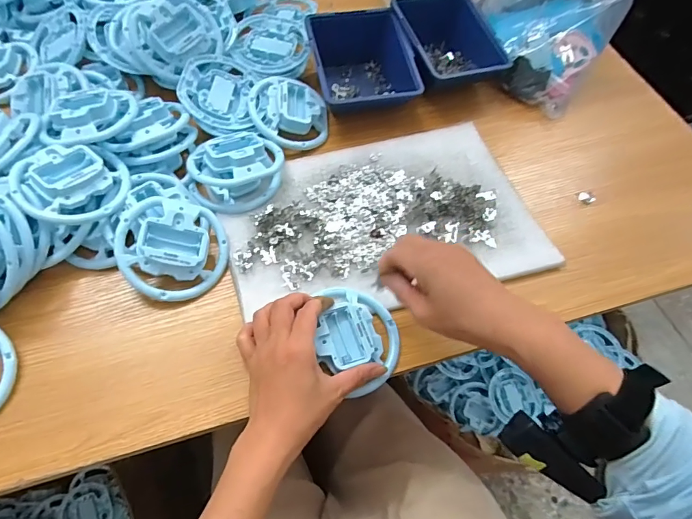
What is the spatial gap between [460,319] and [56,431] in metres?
0.343

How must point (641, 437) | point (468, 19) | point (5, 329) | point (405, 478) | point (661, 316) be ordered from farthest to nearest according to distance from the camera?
point (661, 316) > point (468, 19) > point (405, 478) > point (5, 329) > point (641, 437)

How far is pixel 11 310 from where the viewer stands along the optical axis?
14.70 inches

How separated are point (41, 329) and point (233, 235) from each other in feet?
0.661

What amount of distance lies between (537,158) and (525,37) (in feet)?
0.547

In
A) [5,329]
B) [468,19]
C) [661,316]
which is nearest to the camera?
[5,329]

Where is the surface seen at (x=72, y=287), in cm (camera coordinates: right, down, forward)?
(-27.2, 2.8, 40.0)

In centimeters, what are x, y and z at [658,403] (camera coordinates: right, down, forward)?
(20.0, 9.5, 28.9)

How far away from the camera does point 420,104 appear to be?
1.890 feet

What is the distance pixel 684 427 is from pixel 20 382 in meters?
0.501

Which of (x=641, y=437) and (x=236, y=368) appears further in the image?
(x=236, y=368)

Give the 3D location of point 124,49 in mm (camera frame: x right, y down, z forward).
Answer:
(-272, -254, 517)

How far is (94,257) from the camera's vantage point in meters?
0.408

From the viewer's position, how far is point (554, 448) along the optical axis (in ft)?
1.034

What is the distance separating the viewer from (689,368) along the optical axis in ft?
3.790

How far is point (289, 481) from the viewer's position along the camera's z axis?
0.478 m

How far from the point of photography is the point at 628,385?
29.5cm

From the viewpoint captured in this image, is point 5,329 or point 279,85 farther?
point 279,85

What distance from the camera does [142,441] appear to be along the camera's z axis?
0.337 meters

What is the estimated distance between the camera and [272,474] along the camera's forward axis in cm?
30.2

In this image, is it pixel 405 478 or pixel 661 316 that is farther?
pixel 661 316

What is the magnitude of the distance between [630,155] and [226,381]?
65.9 centimetres

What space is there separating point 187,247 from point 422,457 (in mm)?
364
